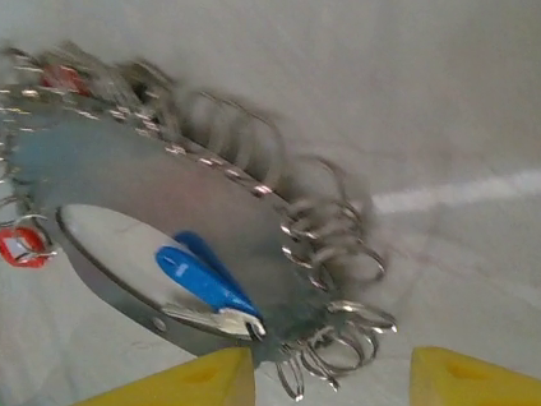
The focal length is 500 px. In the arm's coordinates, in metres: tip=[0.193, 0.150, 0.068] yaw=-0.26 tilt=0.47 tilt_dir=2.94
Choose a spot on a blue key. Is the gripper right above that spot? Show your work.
Blue key: at (200, 271)
Spot straight below the gripper: (426, 217)
Offset right in the image ≈ -0.084 m
Offset up in the image ≈ -0.045 m
Image right, in the arm's axes = (cos(yaw), sin(yaw)) = (cos(-0.26), sin(-0.26)) = (0.966, -0.257)
Image up, in the arm's axes = (-sin(yaw), cos(yaw)) = (0.257, 0.966)
Move = offset right × image right + offset up × image up = -0.084 × (0.966, -0.257) + (-0.045) × (0.257, 0.966) = (-0.093, -0.022) m
Target = tip + move = (0.193, 0.150) + (-0.093, -0.022) = (0.100, 0.128) m
Distance to move = √((-0.093)² + (-0.022)²) = 0.096 m
Lined up (within 0.02 m)? 0.096 ≥ 0.02, so no
